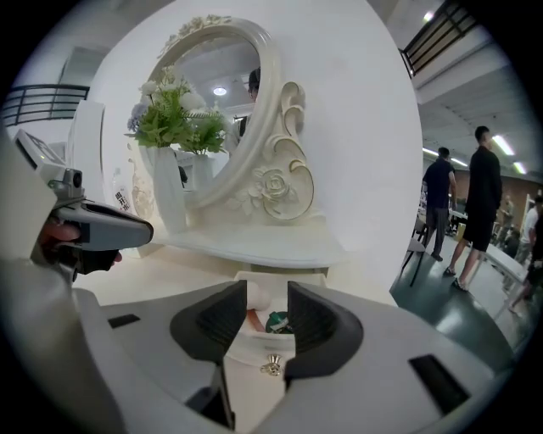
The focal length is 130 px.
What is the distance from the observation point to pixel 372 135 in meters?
0.226

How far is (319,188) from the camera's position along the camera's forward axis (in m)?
0.273

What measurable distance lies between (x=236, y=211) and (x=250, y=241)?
105 mm

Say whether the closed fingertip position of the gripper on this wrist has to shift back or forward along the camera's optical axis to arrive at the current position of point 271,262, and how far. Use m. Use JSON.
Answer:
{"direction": "forward", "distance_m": 0.081}

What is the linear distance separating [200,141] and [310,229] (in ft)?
1.300

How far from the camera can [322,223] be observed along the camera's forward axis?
285 mm

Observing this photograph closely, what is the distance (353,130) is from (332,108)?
7.0 cm

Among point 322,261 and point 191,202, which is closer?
point 322,261

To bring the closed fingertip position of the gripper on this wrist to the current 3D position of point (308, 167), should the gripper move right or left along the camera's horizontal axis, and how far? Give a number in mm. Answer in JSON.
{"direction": "right", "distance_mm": 88}

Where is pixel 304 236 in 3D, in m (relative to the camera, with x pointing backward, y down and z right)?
(-0.256, 0.036, 0.072)

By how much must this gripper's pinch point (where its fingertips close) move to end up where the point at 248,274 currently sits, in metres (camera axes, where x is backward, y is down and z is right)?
(-0.094, 0.039, -0.028)

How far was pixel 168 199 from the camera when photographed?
0.824 feet

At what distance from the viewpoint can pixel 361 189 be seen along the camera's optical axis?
26.5 cm

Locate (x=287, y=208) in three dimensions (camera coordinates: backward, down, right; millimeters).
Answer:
(-286, -24, 41)

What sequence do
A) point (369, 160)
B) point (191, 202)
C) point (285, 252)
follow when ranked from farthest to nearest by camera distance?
point (191, 202) > point (369, 160) > point (285, 252)

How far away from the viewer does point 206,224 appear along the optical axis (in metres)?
0.345

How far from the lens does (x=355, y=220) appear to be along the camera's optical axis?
0.939ft

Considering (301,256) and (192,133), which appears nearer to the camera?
(301,256)

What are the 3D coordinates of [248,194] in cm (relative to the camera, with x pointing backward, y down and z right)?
(-29.8, -5.7, -5.0)

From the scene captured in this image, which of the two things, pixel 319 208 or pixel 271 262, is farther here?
pixel 319 208

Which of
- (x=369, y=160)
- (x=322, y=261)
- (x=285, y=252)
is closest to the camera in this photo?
(x=322, y=261)

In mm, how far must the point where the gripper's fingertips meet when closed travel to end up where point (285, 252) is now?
102

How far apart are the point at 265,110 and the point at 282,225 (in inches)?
10.10

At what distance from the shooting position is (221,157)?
39.7cm

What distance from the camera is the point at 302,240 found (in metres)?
0.240

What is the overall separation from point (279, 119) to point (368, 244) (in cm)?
38.2

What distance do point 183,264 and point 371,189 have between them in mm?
530
